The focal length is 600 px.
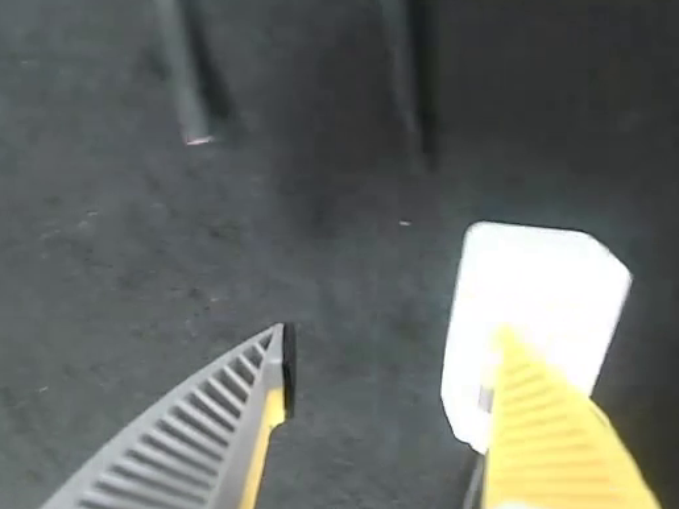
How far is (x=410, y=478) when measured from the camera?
0.165 metres

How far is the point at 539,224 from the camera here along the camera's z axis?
14.4 centimetres

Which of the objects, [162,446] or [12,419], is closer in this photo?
[162,446]

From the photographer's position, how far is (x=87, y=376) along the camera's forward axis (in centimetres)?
16.1

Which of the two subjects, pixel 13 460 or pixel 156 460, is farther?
pixel 13 460

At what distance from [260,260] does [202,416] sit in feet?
0.188

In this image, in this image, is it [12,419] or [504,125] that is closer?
[504,125]

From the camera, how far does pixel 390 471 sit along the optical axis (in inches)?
6.50

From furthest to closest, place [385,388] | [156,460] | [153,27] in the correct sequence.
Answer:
[385,388] > [153,27] > [156,460]

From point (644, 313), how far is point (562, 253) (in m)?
0.031

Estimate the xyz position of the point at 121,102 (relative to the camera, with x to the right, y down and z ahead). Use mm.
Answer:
(-51, -36, 140)

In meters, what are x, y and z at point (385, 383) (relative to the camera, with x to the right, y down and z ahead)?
(0.012, 0.034, 0.158)

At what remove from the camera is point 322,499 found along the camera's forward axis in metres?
0.169

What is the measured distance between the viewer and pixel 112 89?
0.139 metres

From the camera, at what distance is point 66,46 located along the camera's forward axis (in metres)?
0.137

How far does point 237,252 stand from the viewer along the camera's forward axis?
0.149m

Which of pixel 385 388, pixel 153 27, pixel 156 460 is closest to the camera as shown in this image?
pixel 156 460

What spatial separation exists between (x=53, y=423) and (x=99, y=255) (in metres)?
0.053

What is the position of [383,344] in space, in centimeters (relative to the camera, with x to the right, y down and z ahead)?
(1.1, 2.3, 15.5)

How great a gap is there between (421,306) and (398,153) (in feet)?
0.127

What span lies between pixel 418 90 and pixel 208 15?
50mm

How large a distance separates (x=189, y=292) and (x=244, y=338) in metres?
0.019

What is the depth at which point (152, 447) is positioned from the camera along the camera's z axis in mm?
91
